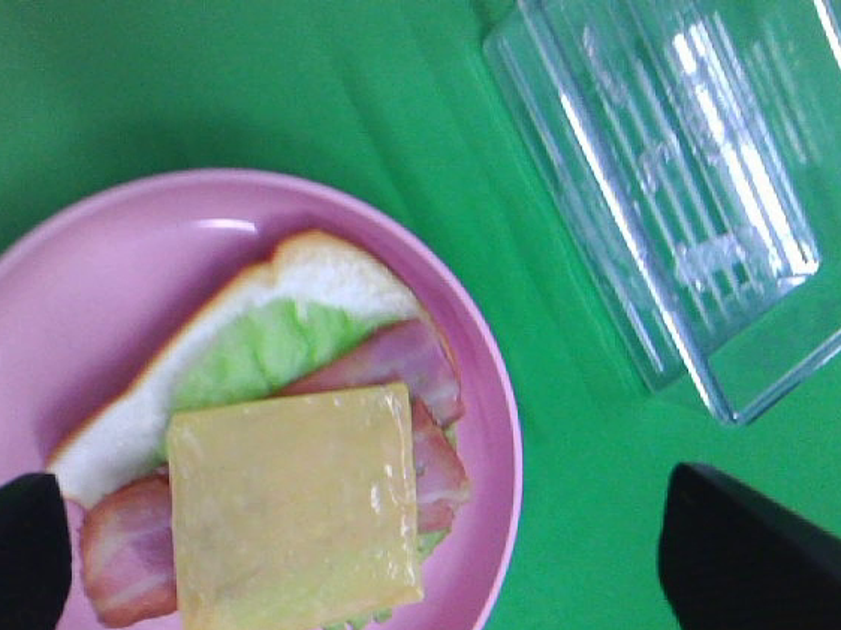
To withdraw sideways from the bacon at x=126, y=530, should the gripper move to the left or to the right?
right
Quick one: left or right to line the gripper up with the cheese?
left
